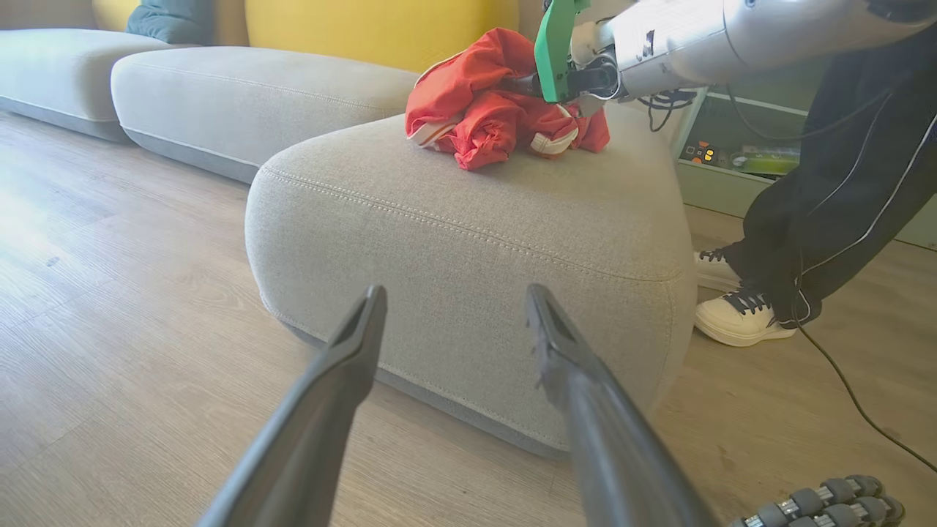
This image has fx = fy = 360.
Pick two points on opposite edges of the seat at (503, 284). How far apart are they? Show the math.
Actual size ≈ 55.8 cm
Edges: (261, 297), (694, 275)
Size in pixels = √((694 - 261)² + (297 - 275)²) = 434 px
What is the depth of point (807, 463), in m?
0.552
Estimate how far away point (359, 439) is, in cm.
51.6
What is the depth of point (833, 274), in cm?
67.4
